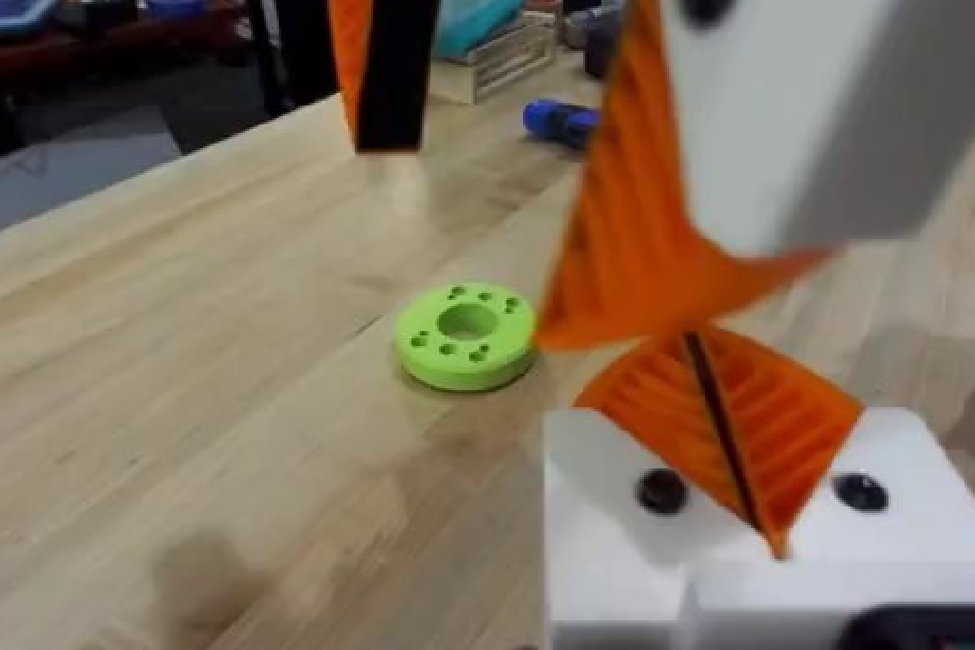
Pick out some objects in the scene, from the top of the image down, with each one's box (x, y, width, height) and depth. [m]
wooden box: [428, 11, 129, 94], 0.848 m
green round disc: [395, 283, 141, 109], 0.443 m

